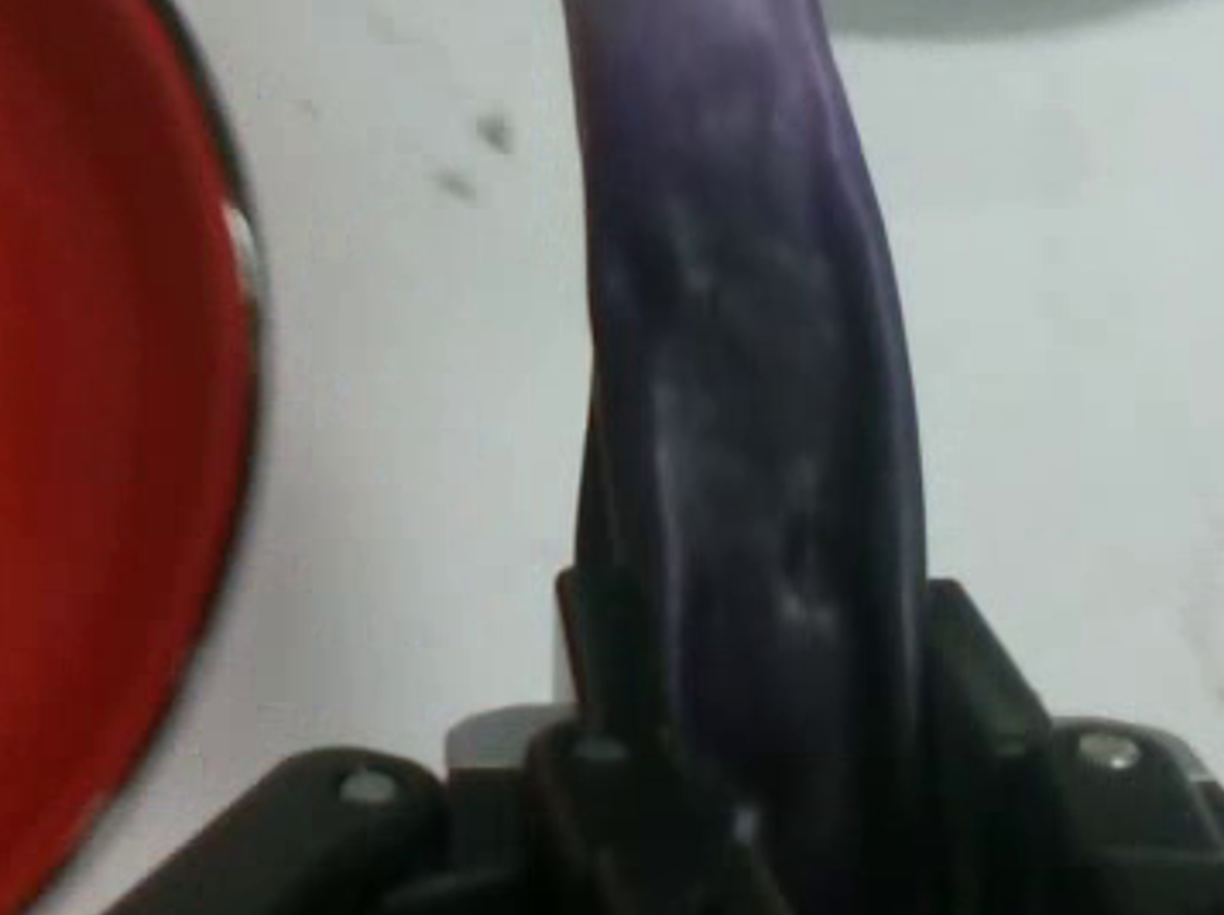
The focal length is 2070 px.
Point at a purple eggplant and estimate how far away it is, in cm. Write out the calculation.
Position in the image: (752, 412)
Edges: (590, 310), (894, 284)
Span in pixels = √((894 − 590)² + (310 − 284)²) = 305 px
Real span ≈ 2.4 cm
Depth = focal length × real span / span in pixels = 2070 × 2.4 / 305 = 16.3 cm
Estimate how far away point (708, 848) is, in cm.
11.7
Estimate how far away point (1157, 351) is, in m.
0.346
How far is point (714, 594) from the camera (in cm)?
16.0
